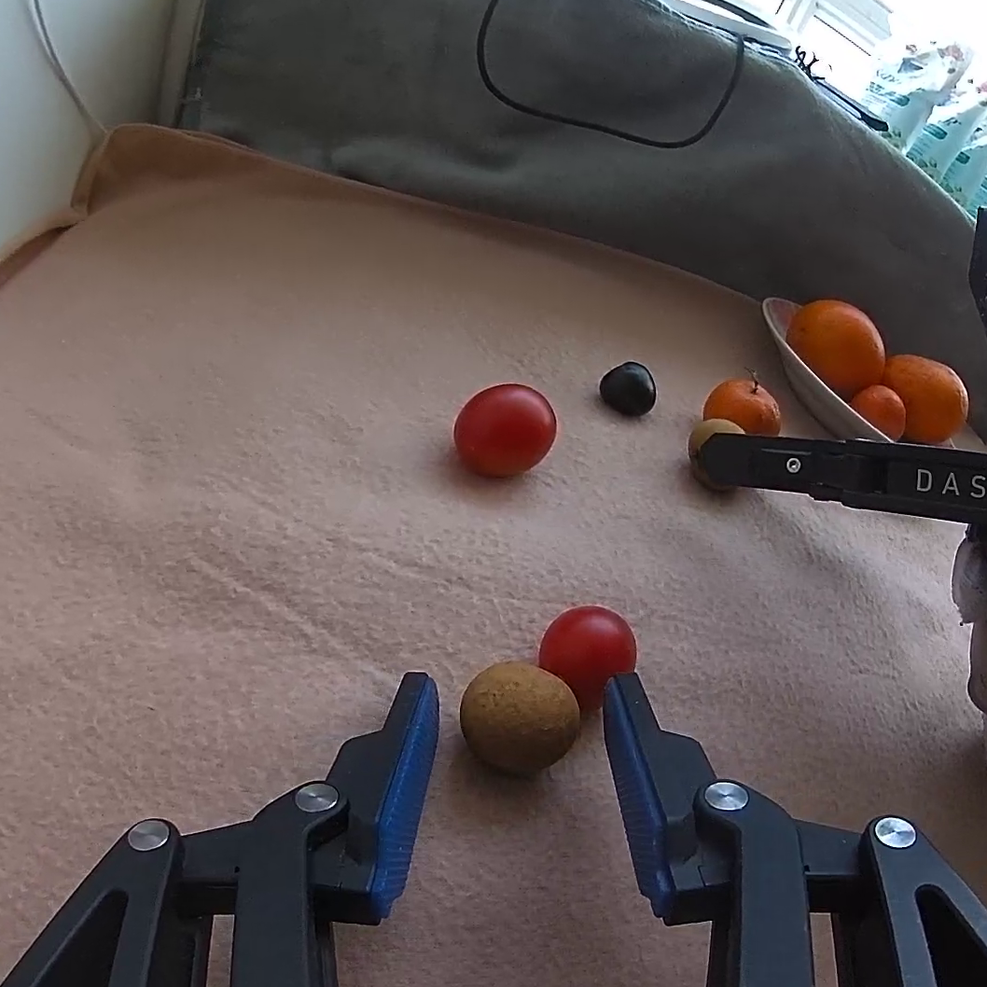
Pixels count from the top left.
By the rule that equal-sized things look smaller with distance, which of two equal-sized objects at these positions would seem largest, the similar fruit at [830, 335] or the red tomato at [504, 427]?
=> The red tomato.
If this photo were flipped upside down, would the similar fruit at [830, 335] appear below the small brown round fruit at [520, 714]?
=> Yes.
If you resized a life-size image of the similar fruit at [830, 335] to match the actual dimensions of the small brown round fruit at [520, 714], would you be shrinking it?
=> Yes.
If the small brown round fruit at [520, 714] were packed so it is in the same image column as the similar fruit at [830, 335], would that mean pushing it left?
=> No.
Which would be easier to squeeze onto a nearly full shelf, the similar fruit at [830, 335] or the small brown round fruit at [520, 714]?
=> The small brown round fruit.
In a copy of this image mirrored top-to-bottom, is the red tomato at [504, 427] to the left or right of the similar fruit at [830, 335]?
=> Left.
